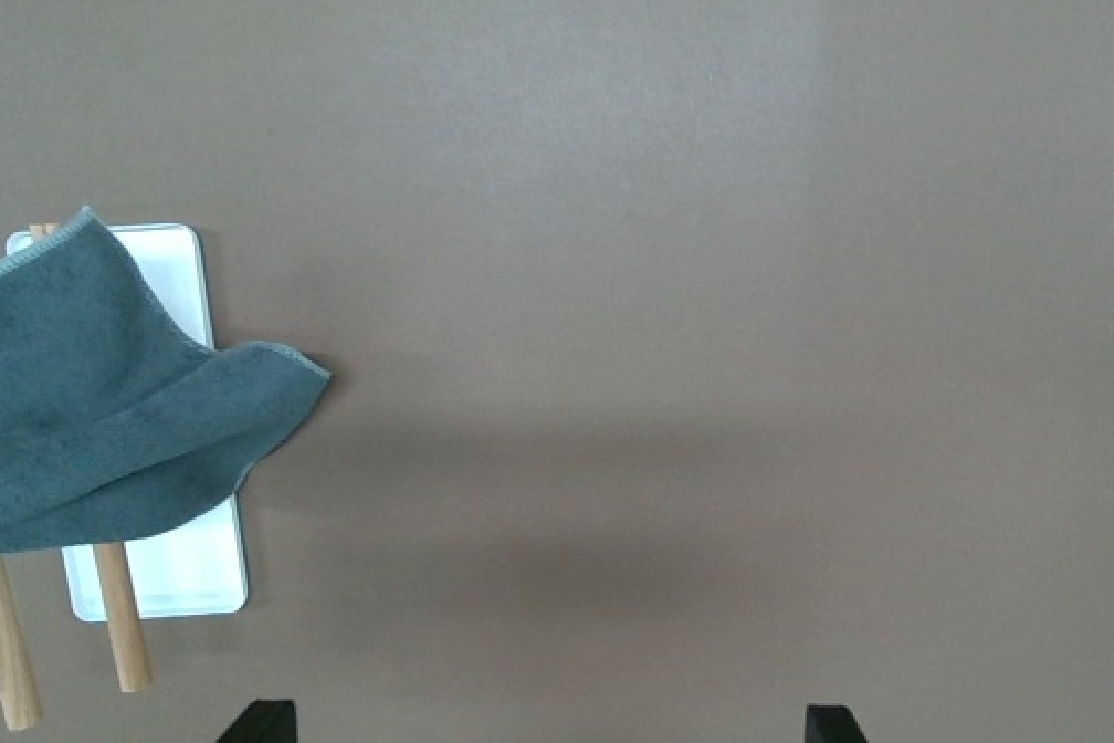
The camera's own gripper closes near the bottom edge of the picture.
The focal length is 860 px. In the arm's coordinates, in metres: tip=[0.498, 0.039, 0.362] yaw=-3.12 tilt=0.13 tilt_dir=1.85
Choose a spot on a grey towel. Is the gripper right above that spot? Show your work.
Grey towel: at (65, 416)
Going straight down, the gripper lands at: (572, 366)
Gap right in the picture ≈ -0.247 m
Gap up in the picture ≈ 0.001 m
Picture right, in the arm's axes = (cos(yaw), sin(yaw)) = (cos(-3.12), sin(-3.12)) = (-1.000, -0.022)
Picture up, in the arm's axes = (-sin(yaw), cos(yaw)) = (0.022, -1.000)
Move = gap right × picture right + gap up × picture up = -0.247 × (-1.000, -0.022) + 0.001 × (0.022, -1.000) = (0.247, 0.004) m
Target = tip + move = (0.498, 0.039) + (0.247, 0.004) = (0.745, 0.043) m
Length of the move = √(0.247² + 0.004²) = 0.247 m
Lined up (within 0.02 m)? 0.247 ≥ 0.02, so no
